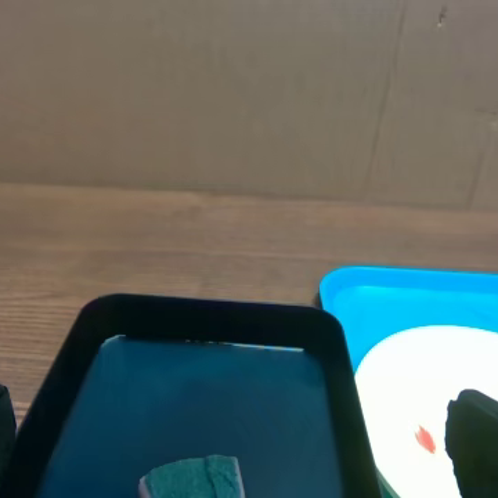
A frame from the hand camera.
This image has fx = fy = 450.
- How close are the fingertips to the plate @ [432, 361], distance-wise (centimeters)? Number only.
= 27.8
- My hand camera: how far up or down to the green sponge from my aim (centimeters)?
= 12.8 down
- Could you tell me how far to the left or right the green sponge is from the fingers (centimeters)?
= 1.8 left
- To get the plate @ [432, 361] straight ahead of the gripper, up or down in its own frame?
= down
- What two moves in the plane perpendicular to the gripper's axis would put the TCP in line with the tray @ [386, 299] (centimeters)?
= 14.2 right and 15.1 down
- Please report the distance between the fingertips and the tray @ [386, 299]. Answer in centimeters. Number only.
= 35.0
